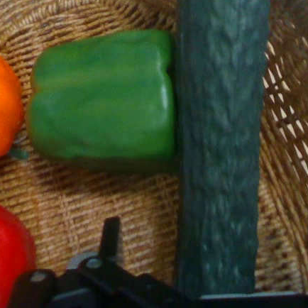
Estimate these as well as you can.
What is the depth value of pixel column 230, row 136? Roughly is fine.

It's roughly 17 cm from the lens.

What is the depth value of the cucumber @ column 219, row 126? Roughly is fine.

It's roughly 17 cm from the lens.

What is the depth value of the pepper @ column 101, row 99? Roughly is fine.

It's roughly 19 cm from the lens.

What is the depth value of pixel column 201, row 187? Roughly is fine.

It's roughly 18 cm from the lens.

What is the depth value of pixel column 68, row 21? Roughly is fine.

It's roughly 26 cm from the lens.

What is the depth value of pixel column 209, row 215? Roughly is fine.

It's roughly 18 cm from the lens.

